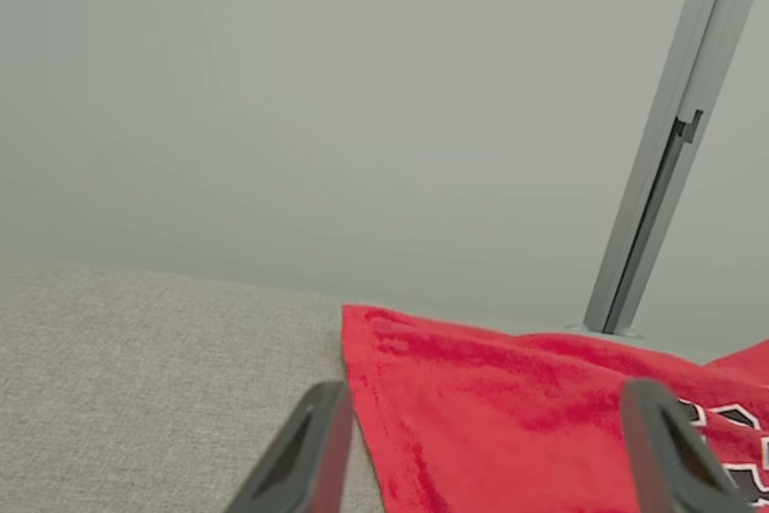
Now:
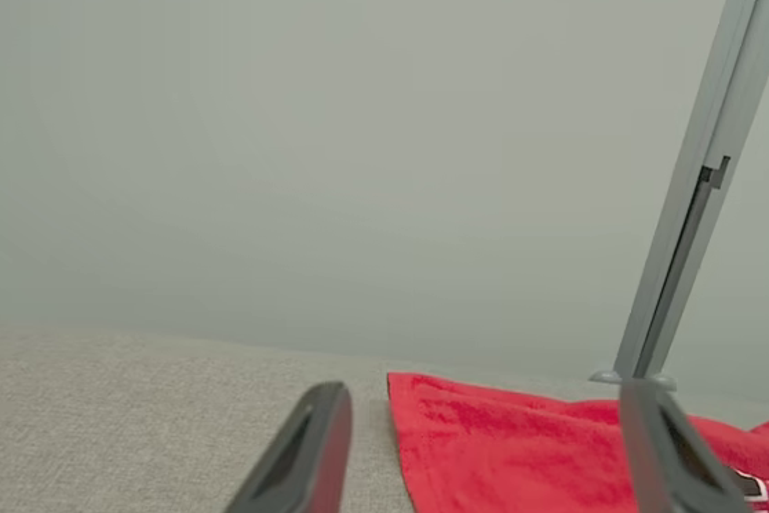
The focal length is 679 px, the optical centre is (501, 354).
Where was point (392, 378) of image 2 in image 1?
[347, 311]
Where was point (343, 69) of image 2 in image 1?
[312, 7]
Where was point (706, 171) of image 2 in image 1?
[679, 125]
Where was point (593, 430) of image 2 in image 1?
[539, 359]
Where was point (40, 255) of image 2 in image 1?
[3, 193]
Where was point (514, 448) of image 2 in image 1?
[464, 375]
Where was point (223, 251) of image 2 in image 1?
[190, 193]
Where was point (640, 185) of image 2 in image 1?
[611, 136]
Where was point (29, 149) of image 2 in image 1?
out of view
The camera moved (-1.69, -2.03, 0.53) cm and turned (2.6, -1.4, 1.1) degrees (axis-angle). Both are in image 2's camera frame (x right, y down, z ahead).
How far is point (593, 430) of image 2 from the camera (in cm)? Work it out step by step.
Match in image 1: (539, 359)
Lens distortion: small
Corrected for the turn = (539, 359) rotated by (-2.6, 1.4, -1.1) degrees = (556, 389)
Disparity in y = 389 - 430 = -41 px
Pixels from centre = 389 - 354 = 35 px
Depth = (focal length * move down - pixels from centre * move ahead) / disparity = (679 * (-2.03) - 35 * 0.53) / (-41) = (-1378.37 - 18.55) / (-41) = -1396.92 / (-41) = 34.1 cm
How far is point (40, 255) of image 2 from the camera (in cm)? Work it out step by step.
Match in image 1: (3, 193)
Lens distortion: too large to triangulate
Depth: about 65.2 cm
